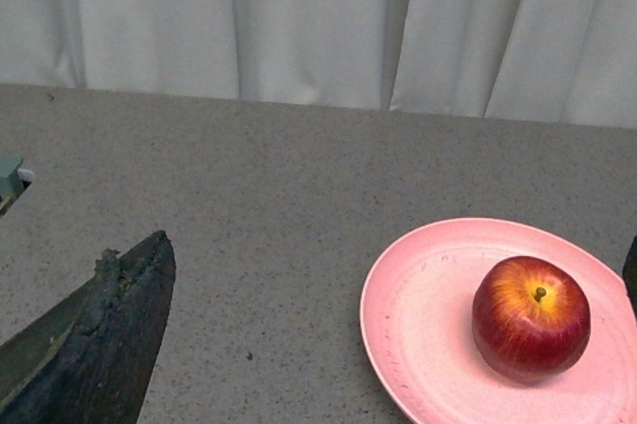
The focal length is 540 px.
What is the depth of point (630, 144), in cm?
69.2
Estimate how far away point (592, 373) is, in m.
0.396
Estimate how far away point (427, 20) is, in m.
0.647
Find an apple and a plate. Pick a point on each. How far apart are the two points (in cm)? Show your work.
Apple: pixel (530, 308), depth ≈ 35.9 cm
Plate: pixel (594, 419), depth ≈ 36.6 cm
Gap in the image plane ≈ 9.1 cm
Depth gap = 36.6 − 35.9 = 0.7 cm
Straight-line distance = √(gap in the image plane² + depth gap²) = √(9.1² + 0.7²) = 9.1 cm
